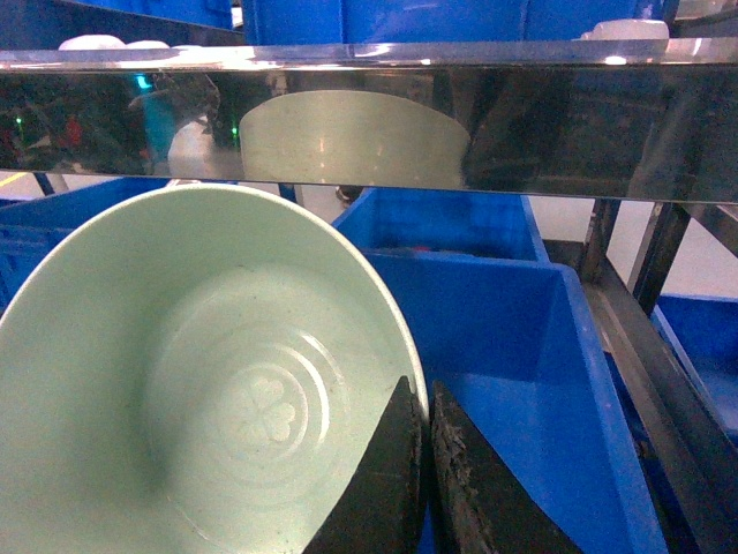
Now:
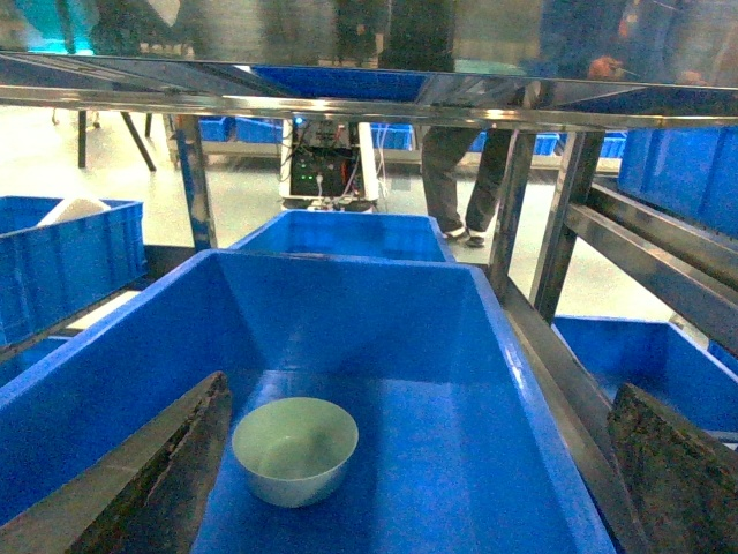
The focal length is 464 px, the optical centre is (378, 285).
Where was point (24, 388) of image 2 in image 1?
hidden
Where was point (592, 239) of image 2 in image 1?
[707, 221]
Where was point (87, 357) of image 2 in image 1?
hidden
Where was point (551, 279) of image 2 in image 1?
[656, 261]
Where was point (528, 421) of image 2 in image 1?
[617, 477]
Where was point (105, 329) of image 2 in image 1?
hidden
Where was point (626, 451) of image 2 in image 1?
on the gripper
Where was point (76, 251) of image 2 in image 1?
hidden
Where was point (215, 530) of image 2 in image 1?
hidden
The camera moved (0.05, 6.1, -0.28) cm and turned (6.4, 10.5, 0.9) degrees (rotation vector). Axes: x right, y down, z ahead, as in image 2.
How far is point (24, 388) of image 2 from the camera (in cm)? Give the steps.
Same point in image 1: hidden, so can't triangulate
Estimated depth ≈ 29.6 cm
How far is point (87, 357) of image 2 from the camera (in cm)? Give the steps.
Same point in image 1: hidden, so can't triangulate
Estimated depth ≈ 35.0 cm
